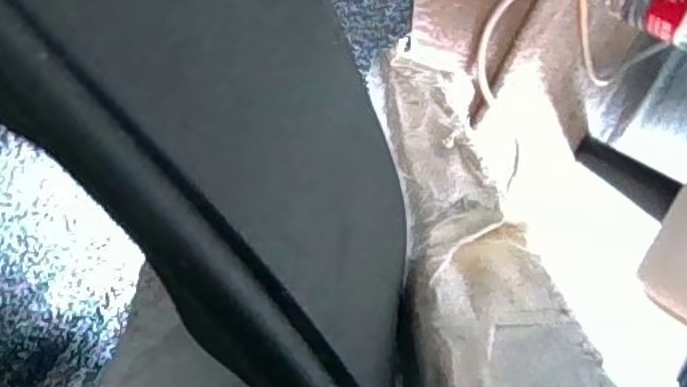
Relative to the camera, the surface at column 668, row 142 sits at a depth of 107.6 centimeters.
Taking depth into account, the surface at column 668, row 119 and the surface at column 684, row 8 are 32.2 centimeters apart.
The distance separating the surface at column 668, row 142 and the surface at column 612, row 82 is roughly 15.0 centimeters.
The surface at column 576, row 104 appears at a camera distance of 95.1 centimeters.
